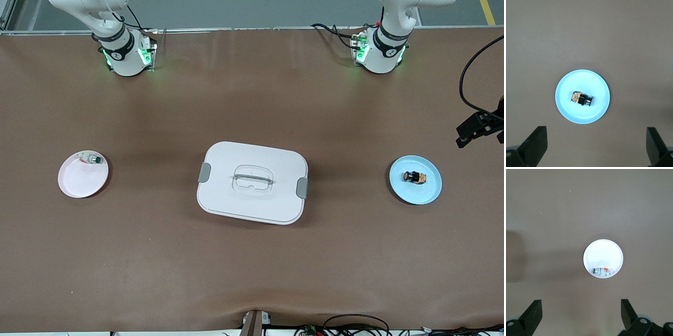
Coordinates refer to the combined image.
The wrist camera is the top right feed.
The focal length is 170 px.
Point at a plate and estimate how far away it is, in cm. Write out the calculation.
Pixel: (566, 110)
Opposite edges: (555, 96), (609, 96)
Span in pixels = 609 - 555 = 54 px
Real span: about 18.9 cm
Depth = focal length * real span / span in pixels = 170 * 18.9 / 54 = 59.5 cm
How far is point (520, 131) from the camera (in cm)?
60.4
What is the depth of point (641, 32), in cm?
57.9
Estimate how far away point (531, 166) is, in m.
0.122
